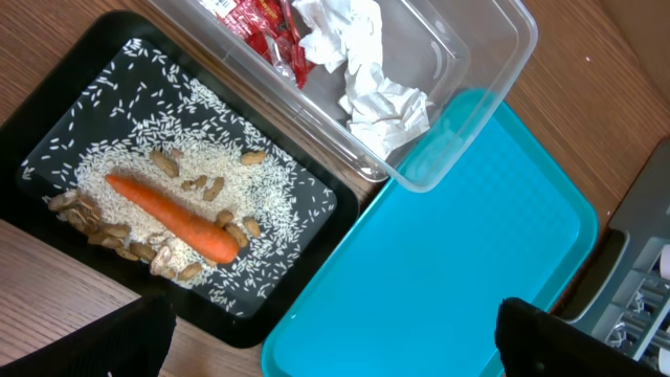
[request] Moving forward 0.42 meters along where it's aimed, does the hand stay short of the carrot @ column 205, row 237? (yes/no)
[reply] No.
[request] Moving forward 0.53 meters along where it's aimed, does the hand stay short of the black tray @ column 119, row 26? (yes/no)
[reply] No.
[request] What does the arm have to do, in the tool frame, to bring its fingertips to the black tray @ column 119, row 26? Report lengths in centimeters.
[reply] Left by 18.1 centimeters, up by 7.1 centimeters, forward by 24.2 centimeters.
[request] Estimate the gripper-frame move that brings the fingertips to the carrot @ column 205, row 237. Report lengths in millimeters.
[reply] Left by 118 millimeters, down by 102 millimeters, forward by 186 millimeters.
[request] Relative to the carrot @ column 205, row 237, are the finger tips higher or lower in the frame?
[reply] Lower.
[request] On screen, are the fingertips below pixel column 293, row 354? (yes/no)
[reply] No.
